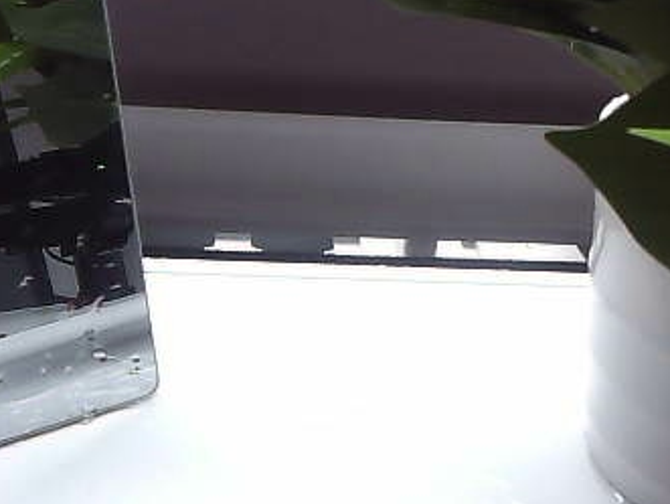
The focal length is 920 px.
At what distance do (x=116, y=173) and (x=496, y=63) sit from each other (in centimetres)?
31.4

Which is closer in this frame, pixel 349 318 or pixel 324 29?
pixel 349 318

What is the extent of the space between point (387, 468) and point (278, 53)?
31.3 cm

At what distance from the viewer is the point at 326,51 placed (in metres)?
0.587

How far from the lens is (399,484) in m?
0.353

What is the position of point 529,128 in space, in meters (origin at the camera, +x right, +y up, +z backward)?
(0.122, 0.077, -0.587)

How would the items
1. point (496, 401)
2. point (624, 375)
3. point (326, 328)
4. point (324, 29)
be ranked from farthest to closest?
point (324, 29), point (326, 328), point (496, 401), point (624, 375)

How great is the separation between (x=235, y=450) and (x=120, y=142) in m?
0.129

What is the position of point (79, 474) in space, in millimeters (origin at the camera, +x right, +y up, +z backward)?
(-98, -85, -346)

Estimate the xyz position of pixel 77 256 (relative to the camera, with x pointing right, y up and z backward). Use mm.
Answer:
(-100, -2, -357)

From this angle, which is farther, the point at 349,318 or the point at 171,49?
the point at 171,49

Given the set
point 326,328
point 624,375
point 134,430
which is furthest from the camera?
point 326,328

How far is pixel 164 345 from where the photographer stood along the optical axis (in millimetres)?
432

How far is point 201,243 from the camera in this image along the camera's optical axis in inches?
23.03

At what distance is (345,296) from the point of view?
1.593ft

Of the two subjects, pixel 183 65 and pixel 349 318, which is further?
pixel 183 65

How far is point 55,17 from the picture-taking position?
32.7 centimetres

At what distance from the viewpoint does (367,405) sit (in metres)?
0.397

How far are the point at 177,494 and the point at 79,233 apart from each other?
0.107 metres

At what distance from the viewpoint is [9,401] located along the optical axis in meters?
0.355

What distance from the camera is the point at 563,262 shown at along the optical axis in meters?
0.553

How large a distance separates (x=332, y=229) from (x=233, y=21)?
0.144m
